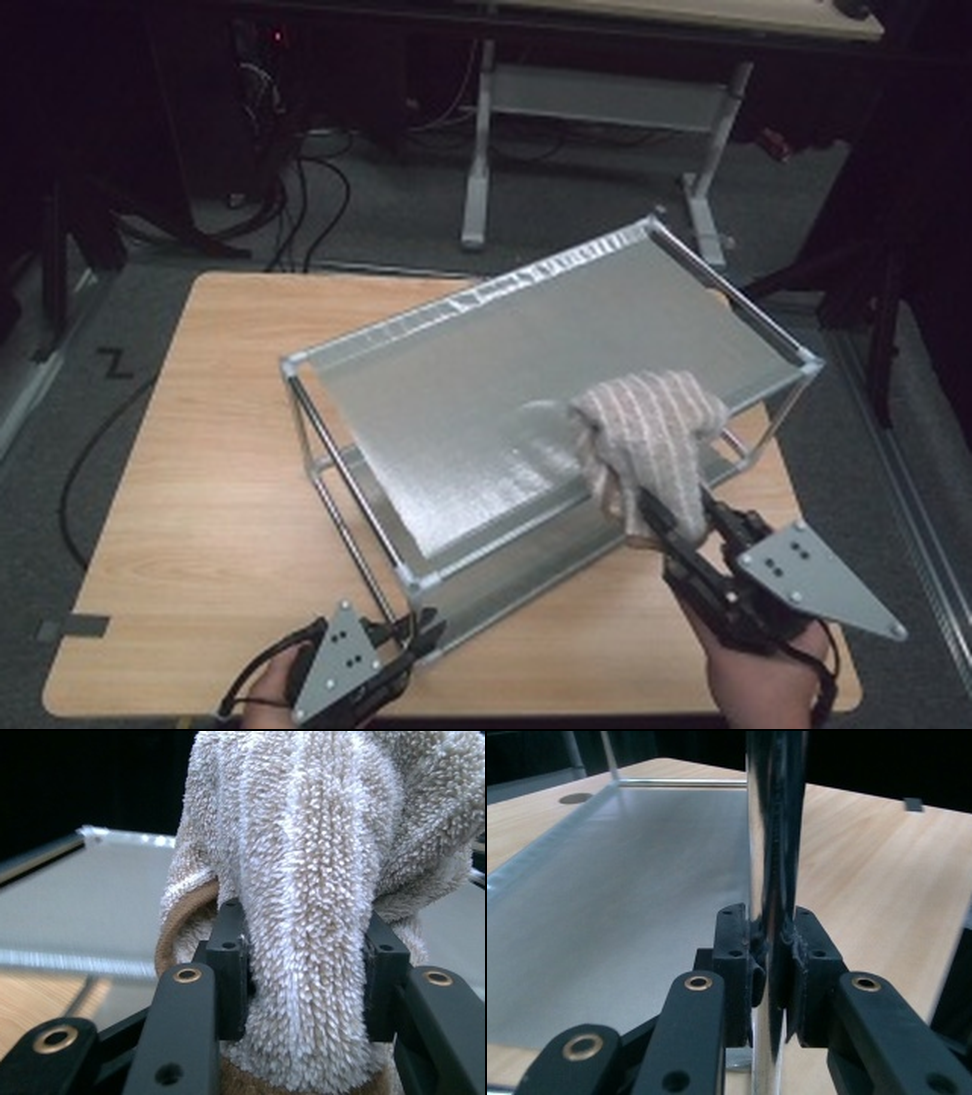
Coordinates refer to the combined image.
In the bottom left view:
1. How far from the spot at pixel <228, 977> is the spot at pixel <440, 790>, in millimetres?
71 millimetres.
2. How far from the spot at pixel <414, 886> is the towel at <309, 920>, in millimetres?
44 millimetres.
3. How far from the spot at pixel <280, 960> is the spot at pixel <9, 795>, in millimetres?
1349 millimetres.
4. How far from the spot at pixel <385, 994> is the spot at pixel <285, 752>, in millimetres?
66 millimetres.
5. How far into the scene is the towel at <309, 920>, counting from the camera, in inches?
2.9 inches.
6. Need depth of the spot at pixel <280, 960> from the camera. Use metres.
0.077 metres.
